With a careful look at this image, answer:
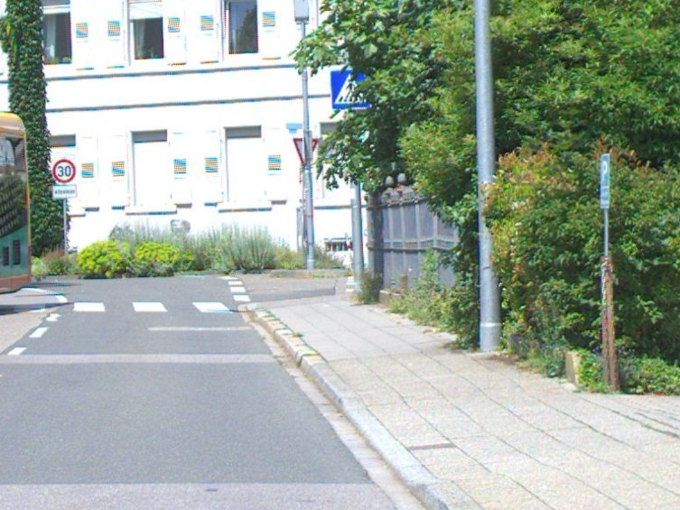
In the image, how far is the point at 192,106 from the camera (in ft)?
258

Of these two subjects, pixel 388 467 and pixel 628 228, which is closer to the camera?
pixel 388 467

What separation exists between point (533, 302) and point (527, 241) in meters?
2.08

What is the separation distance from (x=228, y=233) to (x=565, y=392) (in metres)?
49.5

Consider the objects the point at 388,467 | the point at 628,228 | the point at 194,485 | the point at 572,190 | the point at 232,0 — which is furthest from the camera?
the point at 232,0

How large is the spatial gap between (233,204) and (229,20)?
181 inches

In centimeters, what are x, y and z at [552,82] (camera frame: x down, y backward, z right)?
(-156, -2825, 193)

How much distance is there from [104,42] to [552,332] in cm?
5262

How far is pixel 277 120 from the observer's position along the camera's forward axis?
77.7 m

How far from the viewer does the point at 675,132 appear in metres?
27.9

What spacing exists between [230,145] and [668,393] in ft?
180

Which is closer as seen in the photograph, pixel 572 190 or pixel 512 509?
pixel 512 509

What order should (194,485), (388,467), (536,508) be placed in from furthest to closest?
(388,467) > (194,485) > (536,508)

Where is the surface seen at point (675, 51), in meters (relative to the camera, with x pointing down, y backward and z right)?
(-1.80, -27.63, 2.97)

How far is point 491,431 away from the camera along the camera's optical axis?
815 inches

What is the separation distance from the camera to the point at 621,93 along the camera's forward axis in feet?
90.7

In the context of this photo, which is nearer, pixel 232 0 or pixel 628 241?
pixel 628 241

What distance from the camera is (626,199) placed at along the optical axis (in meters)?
23.7

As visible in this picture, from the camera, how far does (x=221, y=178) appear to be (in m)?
78.3

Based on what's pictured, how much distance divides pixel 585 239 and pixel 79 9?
185 feet

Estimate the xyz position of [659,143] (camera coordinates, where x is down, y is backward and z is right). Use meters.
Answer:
(-0.99, -27.88, 2.86)

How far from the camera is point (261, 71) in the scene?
7779 centimetres

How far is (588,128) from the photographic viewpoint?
80.0 ft
